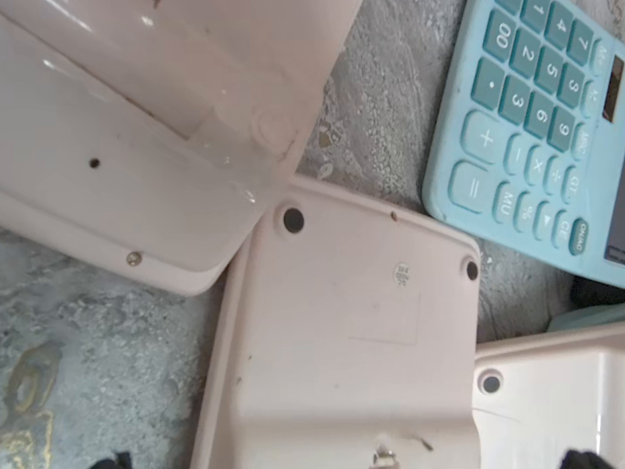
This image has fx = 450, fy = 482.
Question: Depth check: which is nearer the camera, point x=569, y=360 or the face-down pink calculator at x=340, y=396?
1. point x=569, y=360
2. the face-down pink calculator at x=340, y=396
Answer: 2

Question: Quick check: how far is the face-down pink calculator at x=340, y=396 from point x=581, y=291?
1. 35.4 cm
2. 18.6 cm
Answer: 2

Question: Is point x=613, y=338 or point x=331, y=333 the nearer one?
1. point x=331, y=333
2. point x=613, y=338
Answer: 1

